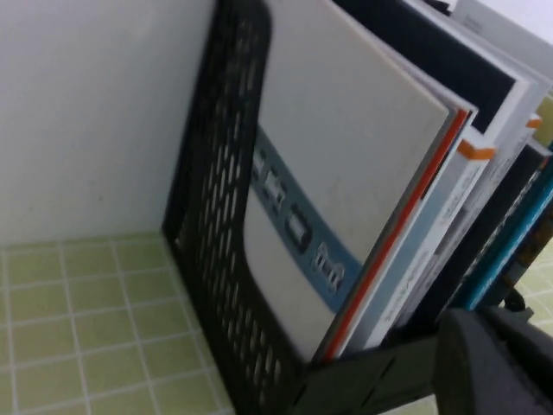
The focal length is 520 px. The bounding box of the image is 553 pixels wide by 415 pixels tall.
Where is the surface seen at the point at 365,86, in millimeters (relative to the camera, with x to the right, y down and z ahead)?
(48, -71, 294)

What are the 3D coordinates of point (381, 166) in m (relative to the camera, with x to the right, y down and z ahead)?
(0.056, -0.025, 0.286)

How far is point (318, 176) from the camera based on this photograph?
33.4cm

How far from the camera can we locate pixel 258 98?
1.312ft

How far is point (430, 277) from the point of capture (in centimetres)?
42.4

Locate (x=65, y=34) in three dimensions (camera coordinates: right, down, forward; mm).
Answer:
(-168, -141, 418)

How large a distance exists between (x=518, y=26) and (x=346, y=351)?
308 mm

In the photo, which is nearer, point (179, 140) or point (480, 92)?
point (480, 92)

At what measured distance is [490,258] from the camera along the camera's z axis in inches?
16.40

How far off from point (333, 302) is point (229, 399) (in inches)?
6.73

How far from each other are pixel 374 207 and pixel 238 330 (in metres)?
0.199

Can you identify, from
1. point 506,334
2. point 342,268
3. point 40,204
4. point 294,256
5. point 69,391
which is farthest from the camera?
point 40,204

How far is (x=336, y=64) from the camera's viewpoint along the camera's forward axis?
0.316 m

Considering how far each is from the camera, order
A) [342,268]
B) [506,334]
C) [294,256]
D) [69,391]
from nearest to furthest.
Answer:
1. [506,334]
2. [342,268]
3. [294,256]
4. [69,391]

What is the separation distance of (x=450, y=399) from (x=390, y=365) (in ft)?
1.044

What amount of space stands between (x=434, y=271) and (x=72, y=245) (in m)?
0.357

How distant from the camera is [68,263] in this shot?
523 millimetres

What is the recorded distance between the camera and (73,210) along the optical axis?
0.525 m

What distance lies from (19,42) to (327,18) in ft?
0.803

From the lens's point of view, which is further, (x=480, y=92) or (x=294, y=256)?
(x=294, y=256)

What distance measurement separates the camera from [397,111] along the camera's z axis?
0.275 m

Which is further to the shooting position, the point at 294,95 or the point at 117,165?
the point at 117,165

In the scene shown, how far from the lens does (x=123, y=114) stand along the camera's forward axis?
48.6cm
